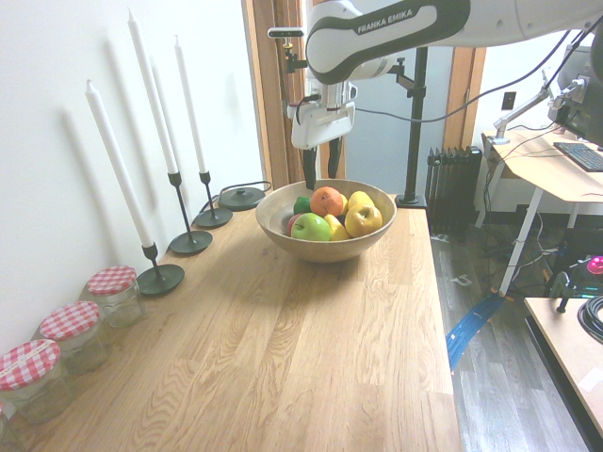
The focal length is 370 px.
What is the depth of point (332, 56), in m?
0.56
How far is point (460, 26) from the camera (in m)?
0.47
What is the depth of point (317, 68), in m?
0.59
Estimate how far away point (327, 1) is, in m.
0.65
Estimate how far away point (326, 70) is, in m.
0.58
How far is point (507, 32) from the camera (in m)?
0.47
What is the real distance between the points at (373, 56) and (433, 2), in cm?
10.1
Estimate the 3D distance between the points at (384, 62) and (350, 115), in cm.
19.5
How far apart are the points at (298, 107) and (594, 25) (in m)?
0.43
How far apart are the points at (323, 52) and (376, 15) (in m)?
0.09
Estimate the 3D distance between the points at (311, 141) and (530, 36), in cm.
37.6
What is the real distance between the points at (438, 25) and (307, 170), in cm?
37.3
